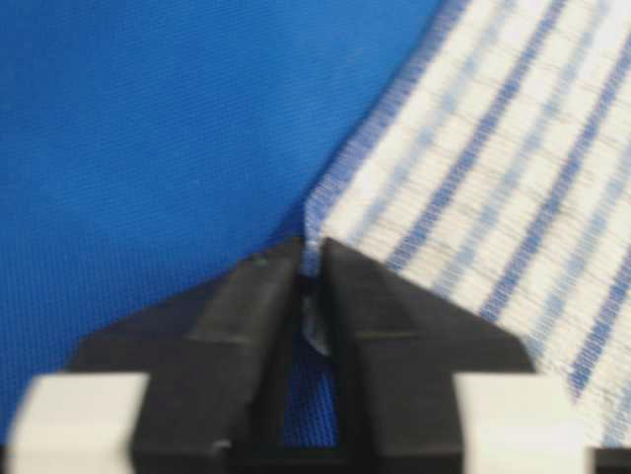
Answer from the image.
**Say how far point (77, 31) is from point (492, 54). In inches, please. Tell me briefly.**
Around 4.7 inches, point to point.

**Checking: how far is point (492, 54) from my camera right now, in inches? Tell me briefly.**
7.1 inches or so.

**Estimate the camera's range to point (543, 100). In inches, please. Answer in a sentence.**
I'd estimate 7.0 inches.

**Where along the depth axis is point (479, 108), counting from the camera, in inches? Tell me briefly.**
Looks like 7.0 inches.

**please estimate depth for point (464, 33)
In inches, please. Tell me briefly.**
Looks like 7.2 inches.

**which one is more distant point (139, 384) or point (146, 230)
Tell me briefly.**
Point (146, 230).

**Depth of point (77, 31) from the viewer, in inches? Answer in a sentence.**
I'd estimate 7.0 inches.

